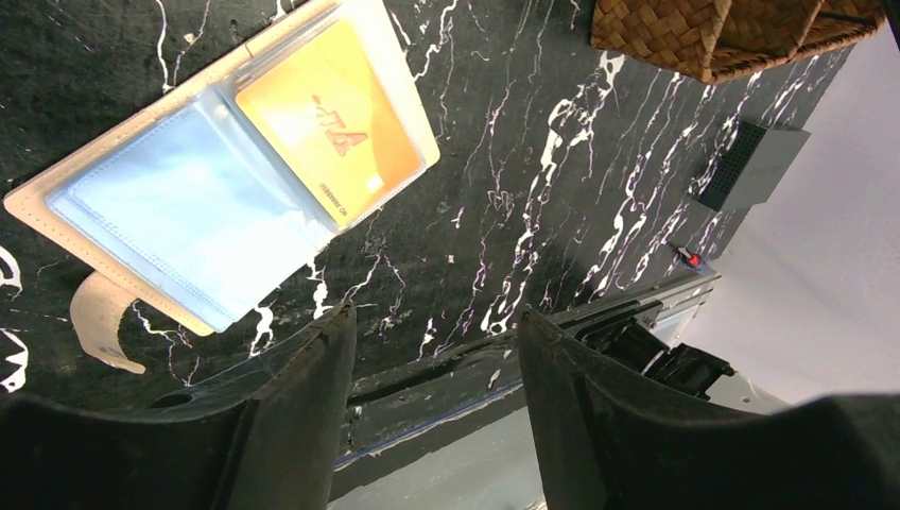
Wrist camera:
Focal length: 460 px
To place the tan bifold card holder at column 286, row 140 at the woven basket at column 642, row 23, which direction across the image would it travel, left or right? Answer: right
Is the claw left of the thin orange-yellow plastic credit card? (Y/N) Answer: N
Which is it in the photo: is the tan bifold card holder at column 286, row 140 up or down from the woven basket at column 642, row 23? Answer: down
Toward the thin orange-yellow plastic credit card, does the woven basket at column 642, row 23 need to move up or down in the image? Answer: down
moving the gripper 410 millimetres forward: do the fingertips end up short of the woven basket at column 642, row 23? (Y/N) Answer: N
